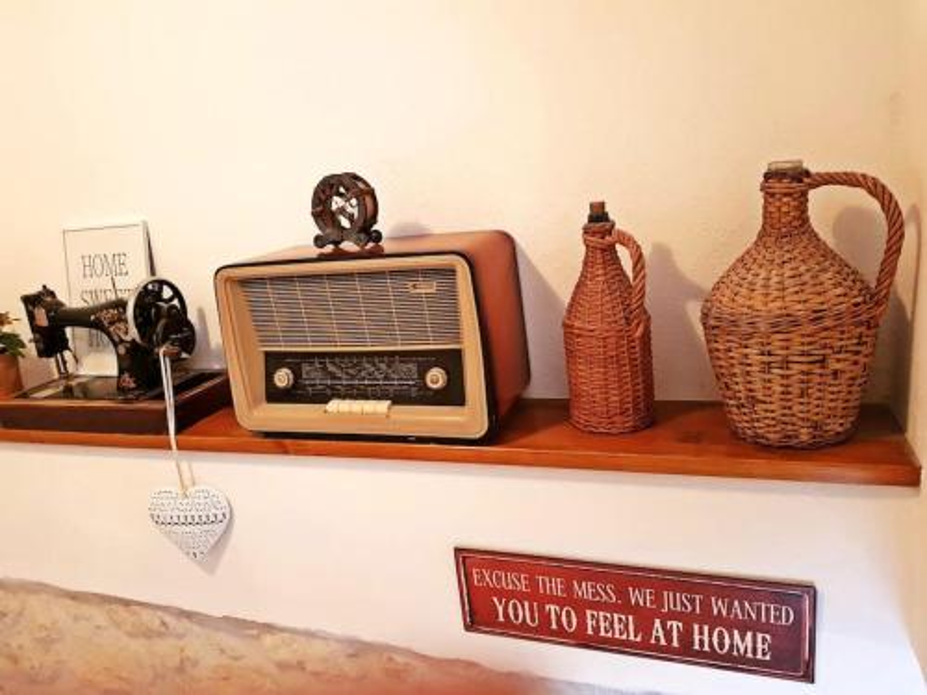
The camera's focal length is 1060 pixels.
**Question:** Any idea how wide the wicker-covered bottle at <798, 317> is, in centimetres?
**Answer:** about 25.5 centimetres

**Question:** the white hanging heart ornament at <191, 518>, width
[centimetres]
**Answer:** about 12.4 centimetres

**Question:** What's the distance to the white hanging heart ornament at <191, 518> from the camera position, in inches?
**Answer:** about 77.1 inches

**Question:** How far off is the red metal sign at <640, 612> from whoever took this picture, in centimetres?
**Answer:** about 172.6 centimetres

